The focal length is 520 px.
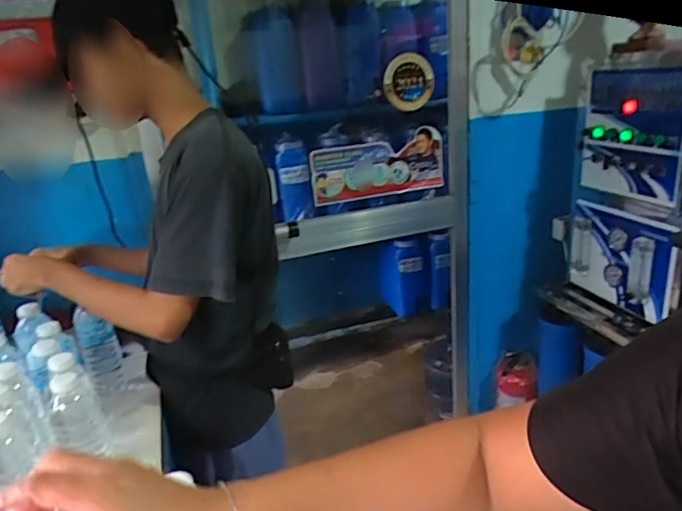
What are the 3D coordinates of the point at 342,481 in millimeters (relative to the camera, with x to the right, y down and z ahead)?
(1, 171, 390)

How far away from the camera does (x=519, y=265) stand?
69.45 inches

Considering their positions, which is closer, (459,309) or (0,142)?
(0,142)

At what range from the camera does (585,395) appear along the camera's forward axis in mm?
338

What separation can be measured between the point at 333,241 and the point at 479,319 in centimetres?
67.1

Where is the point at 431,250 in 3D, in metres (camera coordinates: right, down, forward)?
(0.464, -0.026, 2.617)

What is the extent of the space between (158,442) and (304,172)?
59.44 inches

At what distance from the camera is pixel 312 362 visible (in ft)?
8.471

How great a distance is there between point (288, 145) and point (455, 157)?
0.888 meters

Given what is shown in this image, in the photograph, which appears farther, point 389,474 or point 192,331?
point 192,331

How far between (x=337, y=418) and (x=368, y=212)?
105.2cm

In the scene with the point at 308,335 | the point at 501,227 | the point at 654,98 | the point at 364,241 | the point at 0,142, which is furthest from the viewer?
the point at 308,335

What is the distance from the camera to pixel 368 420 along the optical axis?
2160 mm

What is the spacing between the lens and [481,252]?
1692 mm

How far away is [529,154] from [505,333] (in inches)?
25.45

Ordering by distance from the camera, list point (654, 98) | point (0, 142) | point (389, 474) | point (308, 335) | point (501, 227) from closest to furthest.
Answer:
1. point (389, 474)
2. point (0, 142)
3. point (654, 98)
4. point (501, 227)
5. point (308, 335)

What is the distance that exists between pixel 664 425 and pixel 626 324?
4.299ft

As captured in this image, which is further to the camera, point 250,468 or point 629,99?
point 629,99

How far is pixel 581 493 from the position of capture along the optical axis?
0.350 meters

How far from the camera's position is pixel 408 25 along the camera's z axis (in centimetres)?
238.0

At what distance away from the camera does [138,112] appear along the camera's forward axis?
36.15 inches

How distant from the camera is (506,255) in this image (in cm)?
172.8

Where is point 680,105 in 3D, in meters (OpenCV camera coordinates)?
(0.785, -0.348, 1.169)
